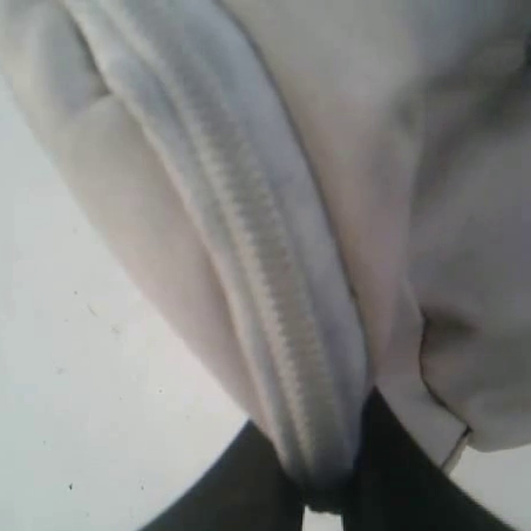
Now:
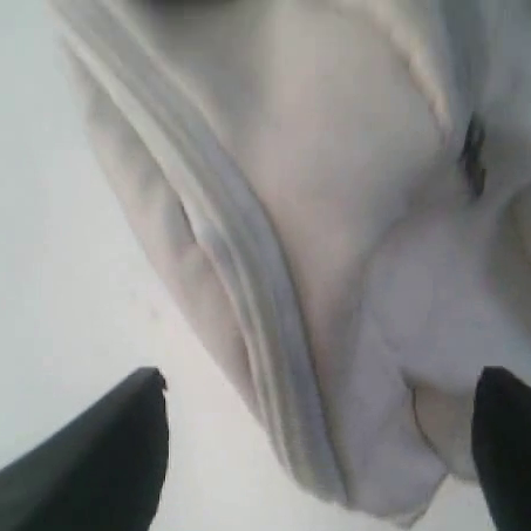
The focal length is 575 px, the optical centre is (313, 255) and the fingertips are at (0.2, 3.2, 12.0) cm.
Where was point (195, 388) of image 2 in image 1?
[161, 392]
